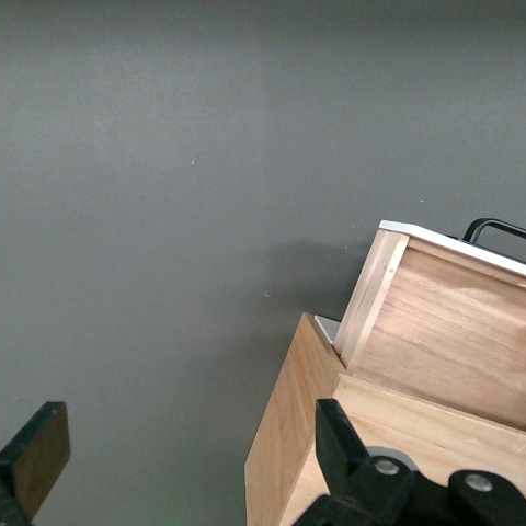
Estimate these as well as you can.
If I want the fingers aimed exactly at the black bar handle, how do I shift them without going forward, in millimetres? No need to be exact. 264 to the right, 80 up
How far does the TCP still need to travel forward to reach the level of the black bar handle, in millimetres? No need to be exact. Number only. 263
